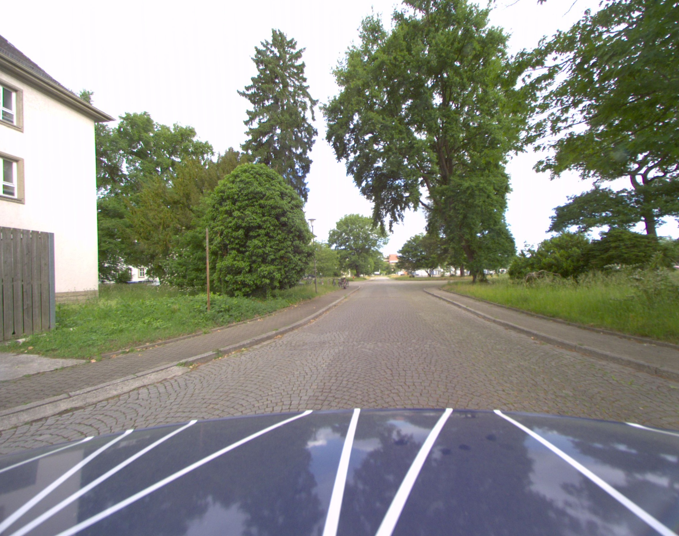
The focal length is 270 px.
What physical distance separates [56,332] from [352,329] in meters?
7.54

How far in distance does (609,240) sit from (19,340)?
2304 centimetres

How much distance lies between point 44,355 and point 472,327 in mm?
10240

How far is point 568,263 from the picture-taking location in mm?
15175

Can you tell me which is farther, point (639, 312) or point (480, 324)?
point (480, 324)

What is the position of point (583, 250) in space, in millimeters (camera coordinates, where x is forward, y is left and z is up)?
(15815, -15095, 1088)

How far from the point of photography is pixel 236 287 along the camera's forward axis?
491 inches

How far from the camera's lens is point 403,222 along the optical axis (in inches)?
1408

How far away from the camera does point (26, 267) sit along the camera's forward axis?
6.72 metres

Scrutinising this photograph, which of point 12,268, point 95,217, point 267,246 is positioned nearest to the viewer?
point 12,268

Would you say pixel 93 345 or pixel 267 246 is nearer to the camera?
pixel 93 345

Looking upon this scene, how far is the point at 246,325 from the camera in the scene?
9054mm

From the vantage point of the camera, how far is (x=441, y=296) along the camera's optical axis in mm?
16777

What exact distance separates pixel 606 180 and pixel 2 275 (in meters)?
11.7

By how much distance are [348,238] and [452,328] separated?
6332 cm

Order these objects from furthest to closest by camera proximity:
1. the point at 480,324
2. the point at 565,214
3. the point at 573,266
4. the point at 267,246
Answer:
the point at 565,214, the point at 573,266, the point at 267,246, the point at 480,324

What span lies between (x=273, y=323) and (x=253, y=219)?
4984 millimetres

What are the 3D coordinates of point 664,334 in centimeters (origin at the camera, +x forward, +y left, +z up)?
(513, -670, -137)

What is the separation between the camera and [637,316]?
584cm

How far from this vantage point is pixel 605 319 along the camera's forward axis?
6.55 meters

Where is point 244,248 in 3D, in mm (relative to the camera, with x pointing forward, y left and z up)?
(12724, 4252, 887)

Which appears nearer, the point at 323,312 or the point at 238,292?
the point at 323,312

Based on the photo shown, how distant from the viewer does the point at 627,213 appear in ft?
51.9
